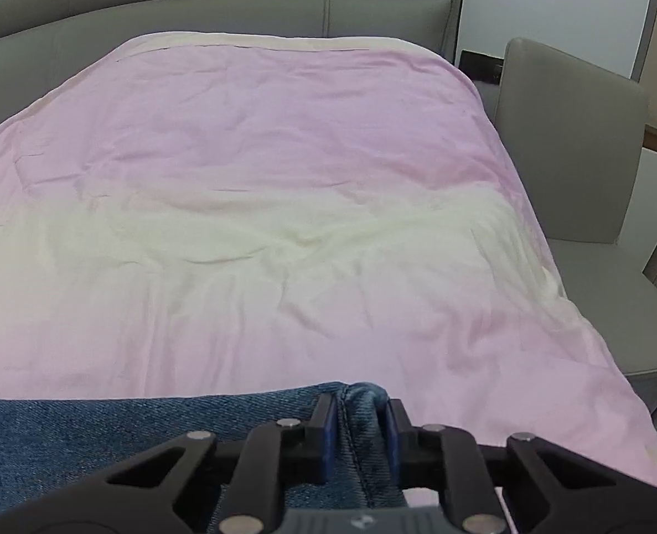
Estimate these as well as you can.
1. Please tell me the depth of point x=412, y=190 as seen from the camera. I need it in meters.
Point x=412, y=190 sits 0.471 meters from the camera.
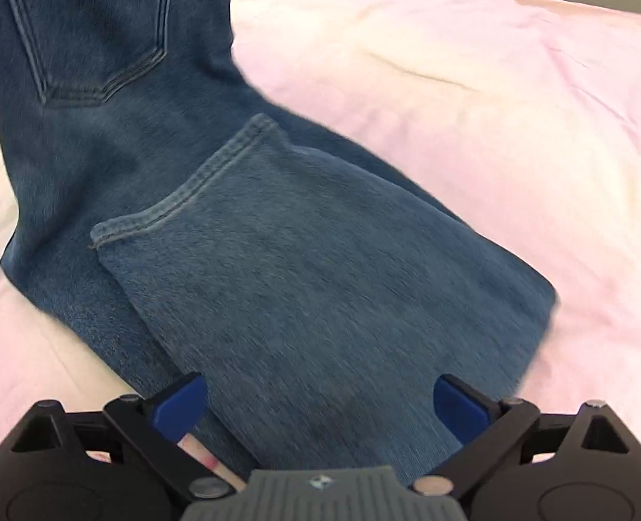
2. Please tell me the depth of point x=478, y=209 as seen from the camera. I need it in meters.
Point x=478, y=209 sits 0.286 meters from the camera.
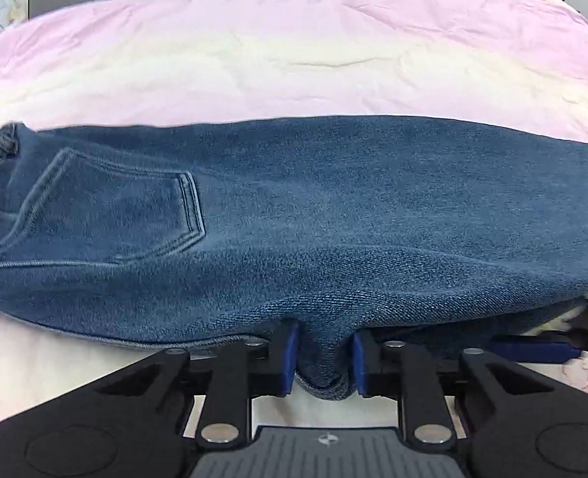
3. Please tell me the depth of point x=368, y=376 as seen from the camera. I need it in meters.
Point x=368, y=376 sits 0.094 meters from the camera.
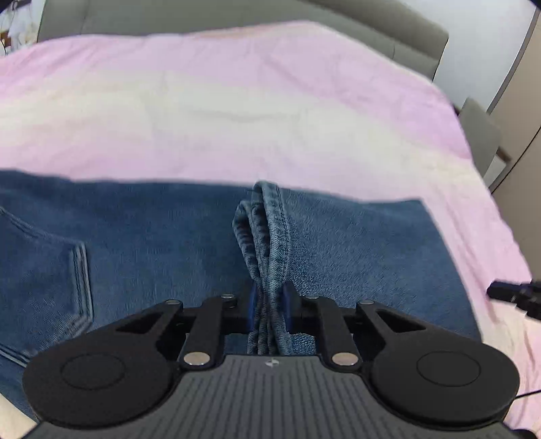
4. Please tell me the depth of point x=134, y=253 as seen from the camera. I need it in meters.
Point x=134, y=253 sits 0.190 meters from the camera.
